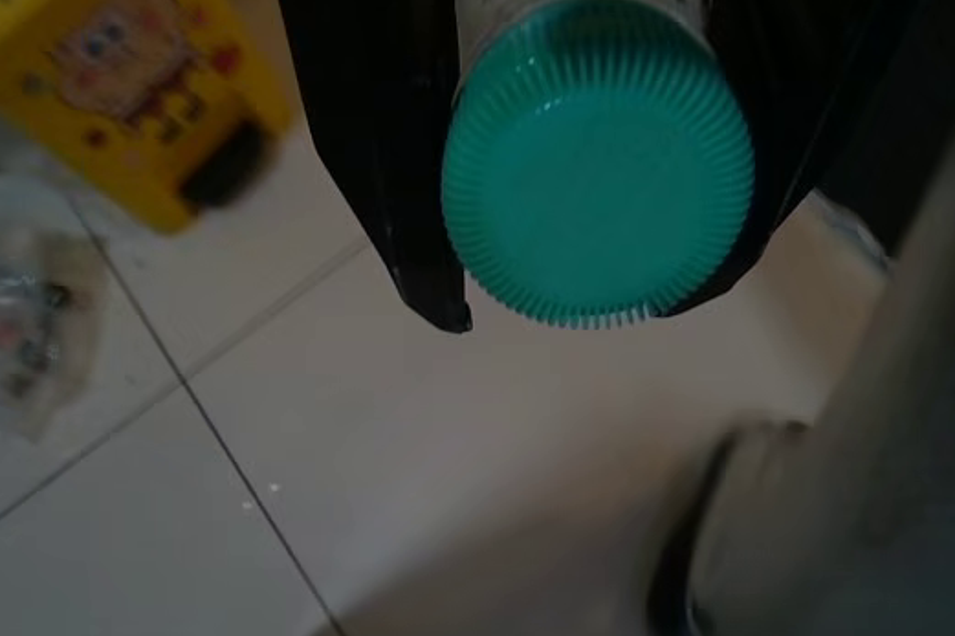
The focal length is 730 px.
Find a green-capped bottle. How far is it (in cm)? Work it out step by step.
Location: (600, 156)
Edges: (444, 160), (754, 160)
Apparent span = 754 - 444 = 310 px
Actual span ≈ 2.8 cm
Depth = focal length * actual span / apparent span = 730 * 2.8 / 310 = 6.6 cm
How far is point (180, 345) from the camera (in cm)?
65.0
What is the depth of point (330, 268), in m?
0.649
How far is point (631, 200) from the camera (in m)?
0.068
